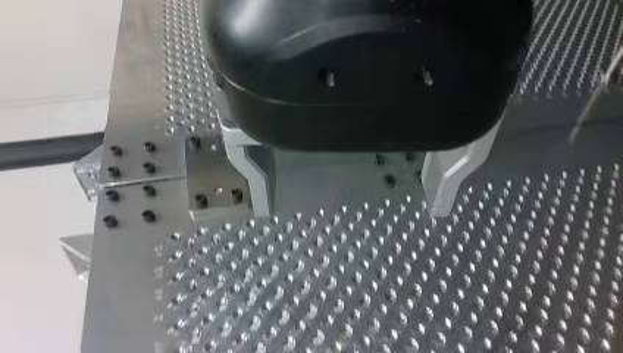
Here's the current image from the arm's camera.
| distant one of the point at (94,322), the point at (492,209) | The point at (492,209). |
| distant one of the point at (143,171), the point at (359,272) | The point at (143,171). |
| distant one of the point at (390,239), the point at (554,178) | The point at (554,178). |
